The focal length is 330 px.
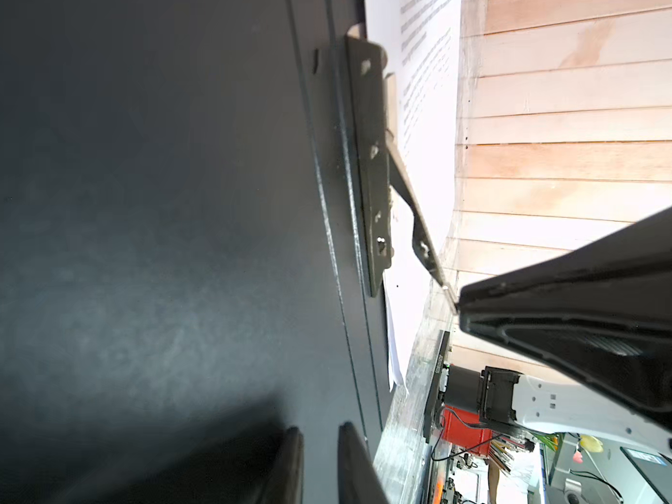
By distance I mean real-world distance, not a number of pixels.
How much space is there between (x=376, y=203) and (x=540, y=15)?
2.302 feet

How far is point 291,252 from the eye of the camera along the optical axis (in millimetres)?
82

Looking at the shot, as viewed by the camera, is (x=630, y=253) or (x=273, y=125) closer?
(x=273, y=125)

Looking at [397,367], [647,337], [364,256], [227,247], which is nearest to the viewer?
[227,247]

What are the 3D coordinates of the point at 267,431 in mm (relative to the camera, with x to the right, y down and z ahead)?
(-18, 43, 83)

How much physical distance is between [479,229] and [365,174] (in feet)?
2.426

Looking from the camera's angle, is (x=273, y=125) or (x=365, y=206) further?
(x=365, y=206)

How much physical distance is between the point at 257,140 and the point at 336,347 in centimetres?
7.6

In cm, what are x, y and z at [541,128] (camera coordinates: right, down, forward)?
(39.8, -22.5, 65.5)

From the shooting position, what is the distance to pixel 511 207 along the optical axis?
2.391 feet

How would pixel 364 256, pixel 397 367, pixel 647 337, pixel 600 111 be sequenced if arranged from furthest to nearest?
1. pixel 600 111
2. pixel 397 367
3. pixel 364 256
4. pixel 647 337

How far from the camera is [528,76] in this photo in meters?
0.633

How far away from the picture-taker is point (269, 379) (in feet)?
0.263

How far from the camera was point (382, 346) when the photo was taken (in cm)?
17.4

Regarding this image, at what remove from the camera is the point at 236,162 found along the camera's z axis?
0.060 m

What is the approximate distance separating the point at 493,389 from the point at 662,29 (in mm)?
598

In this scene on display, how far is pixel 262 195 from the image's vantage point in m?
0.068

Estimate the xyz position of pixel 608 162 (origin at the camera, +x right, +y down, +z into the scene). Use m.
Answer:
(0.510, -0.156, 0.637)

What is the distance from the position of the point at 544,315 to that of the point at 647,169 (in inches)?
29.08

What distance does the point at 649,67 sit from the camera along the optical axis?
1.870 ft

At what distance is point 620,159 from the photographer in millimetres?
630

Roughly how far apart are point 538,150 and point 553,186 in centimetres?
7.6

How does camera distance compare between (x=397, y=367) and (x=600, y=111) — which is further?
(x=600, y=111)
